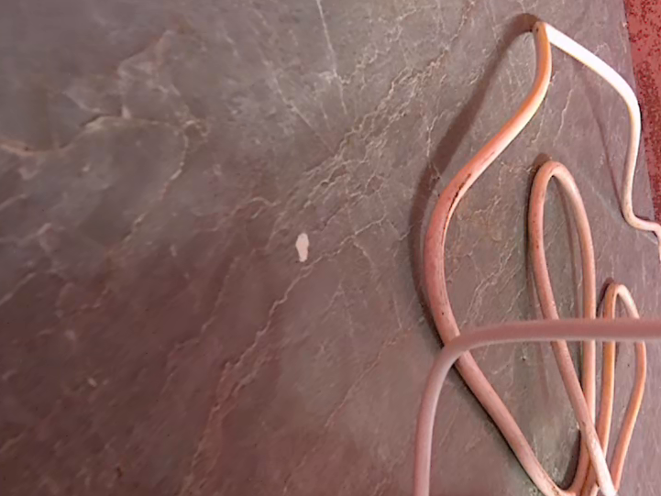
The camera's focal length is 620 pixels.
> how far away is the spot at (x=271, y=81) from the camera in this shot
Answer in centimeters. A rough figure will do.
Roughly 17 centimeters
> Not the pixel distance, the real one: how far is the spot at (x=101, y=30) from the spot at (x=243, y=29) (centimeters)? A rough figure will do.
Roughly 4 centimeters
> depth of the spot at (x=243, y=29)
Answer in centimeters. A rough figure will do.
Roughly 16 centimeters
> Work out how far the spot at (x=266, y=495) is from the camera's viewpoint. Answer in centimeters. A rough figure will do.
Roughly 15 centimeters
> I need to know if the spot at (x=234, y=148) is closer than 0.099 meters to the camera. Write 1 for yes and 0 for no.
0
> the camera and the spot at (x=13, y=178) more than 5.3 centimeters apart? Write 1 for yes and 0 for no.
1
